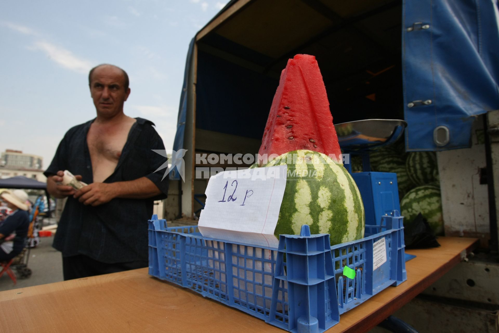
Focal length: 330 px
(1) Depth estimate for the bald man, please. I need it in cm.
Solution: 134.0 centimetres
(2) What is the distance between the camera and the weighing scale in cm?
Solution: 111.8 centimetres
(3) What is the depth value of the whole striped watermelon at (320,198) in cm?
Solution: 74.9 centimetres
(4) How far off is the black plastic bag from whoever took this picture in cm?
Solution: 126.2 centimetres
(5) How far do you reckon the weighing scale at (369,180) is from the black plastic bag at (419,234) in cm?
Solution: 35.5 centimetres
